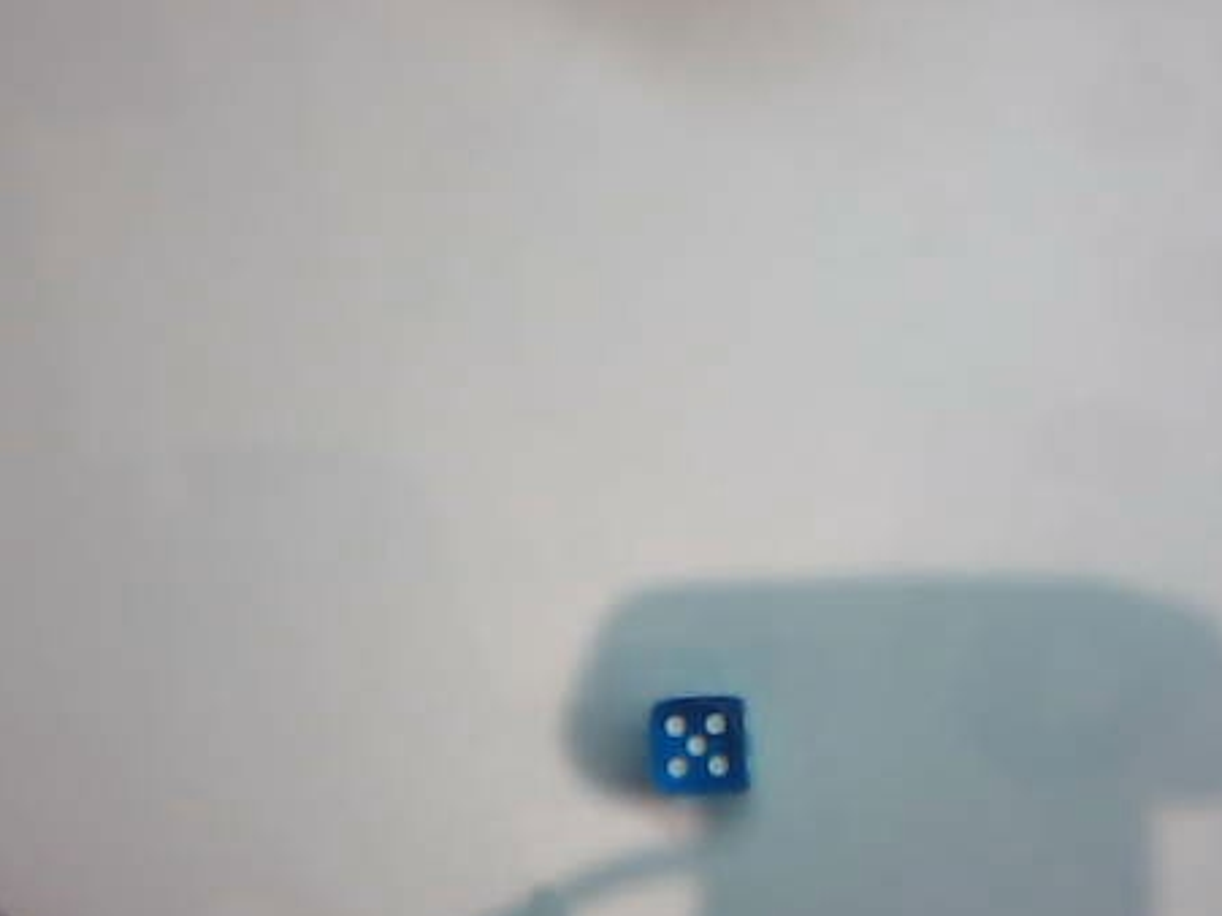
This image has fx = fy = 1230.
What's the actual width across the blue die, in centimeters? 1.1
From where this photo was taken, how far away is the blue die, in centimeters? 14.6
